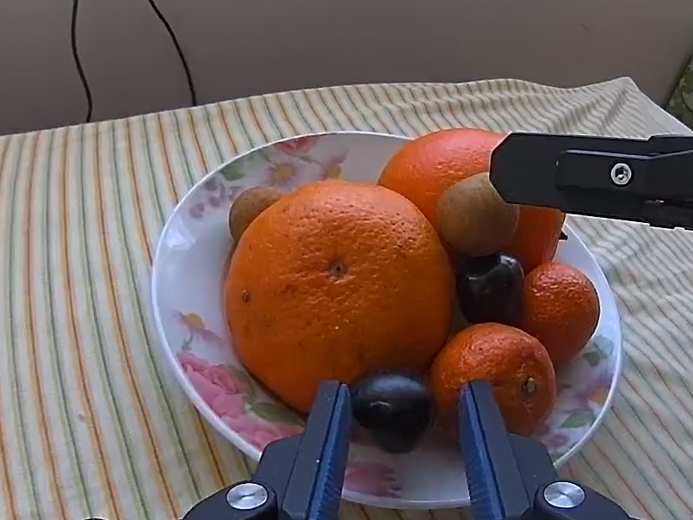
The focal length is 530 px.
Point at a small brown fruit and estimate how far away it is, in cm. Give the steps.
Position in the image: (474, 220)
Endpoints: (448, 187), (503, 249)
Size in the image = sqrt((503 - 448)^2 + (249 - 187)^2) = 83 px
Actual size: about 2.6 cm
Depth = focal length * actual size / size in the image = 530 * 2.6 / 83 = 16.6 cm
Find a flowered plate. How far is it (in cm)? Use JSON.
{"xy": [235, 403], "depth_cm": 14.7}
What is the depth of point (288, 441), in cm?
9.9
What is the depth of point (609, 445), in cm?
19.2
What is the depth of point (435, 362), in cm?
15.5
